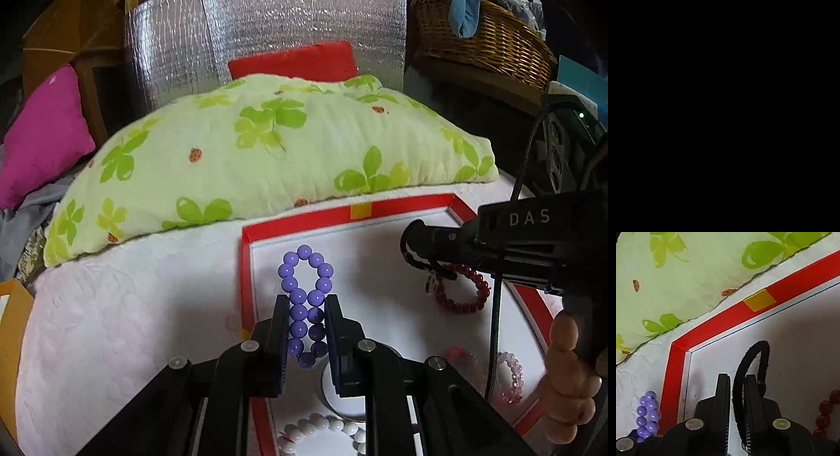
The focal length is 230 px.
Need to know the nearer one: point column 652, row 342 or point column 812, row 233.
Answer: Point column 812, row 233
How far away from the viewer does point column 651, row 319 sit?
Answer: 32.5 centimeters
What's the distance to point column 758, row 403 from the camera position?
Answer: 9.7 centimeters
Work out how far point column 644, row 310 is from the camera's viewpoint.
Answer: 32.1 centimeters
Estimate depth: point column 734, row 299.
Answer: 26.6 centimeters
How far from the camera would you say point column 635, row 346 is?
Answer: 40.6 centimeters
